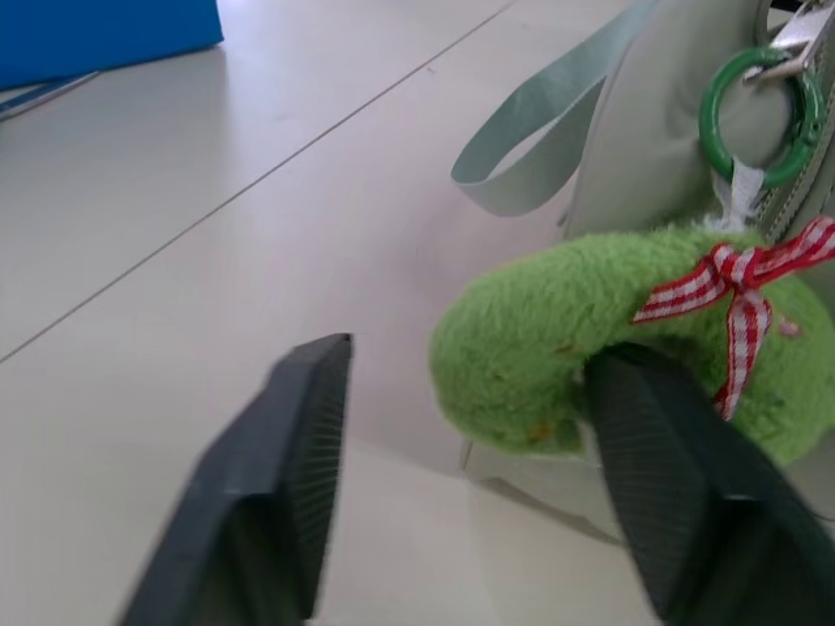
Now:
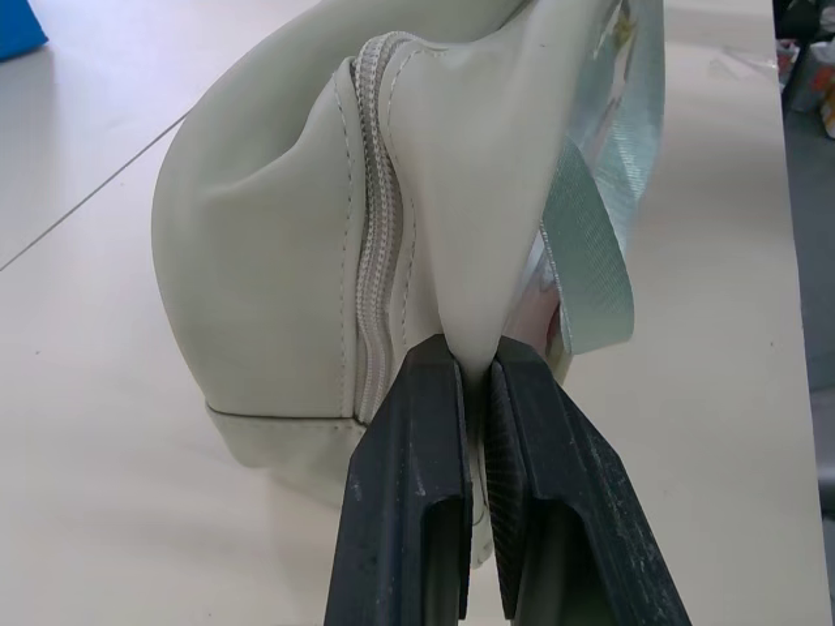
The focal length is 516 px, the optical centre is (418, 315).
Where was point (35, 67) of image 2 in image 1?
[209, 63]
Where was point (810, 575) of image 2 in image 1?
out of view
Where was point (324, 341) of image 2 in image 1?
hidden
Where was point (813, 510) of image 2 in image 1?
out of view
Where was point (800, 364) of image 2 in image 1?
out of view
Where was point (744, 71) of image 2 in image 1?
out of view
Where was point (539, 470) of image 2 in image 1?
on the gripper
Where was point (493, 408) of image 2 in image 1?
on the gripper
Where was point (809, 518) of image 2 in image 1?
out of view
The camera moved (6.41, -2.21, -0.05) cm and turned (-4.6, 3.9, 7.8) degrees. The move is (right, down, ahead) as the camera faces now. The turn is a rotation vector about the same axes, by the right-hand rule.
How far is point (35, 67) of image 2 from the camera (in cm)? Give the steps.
Same point in image 1: (209, 63)
Lens distortion: small
Corrected for the turn = (209, 63) rotated by (4.6, -3.9, -7.8) degrees = (119, 36)
Shift in x = 119 − 35 = 84 px
Pixels from centre = 119 − 418 = -299 px
Depth = (focal length × move right − pixels from centre × move ahead) ÷ shift = (516 × 6.41 − (-299) × (-0.05)) ÷ 84 = (3307.56 − 14.95) ÷ 84 = 3292.61 ÷ 84 = 39.2 cm
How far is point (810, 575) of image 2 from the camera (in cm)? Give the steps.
Same point in image 1: out of view, so can't triangulate
Estimated depth ≈ 18.0 cm
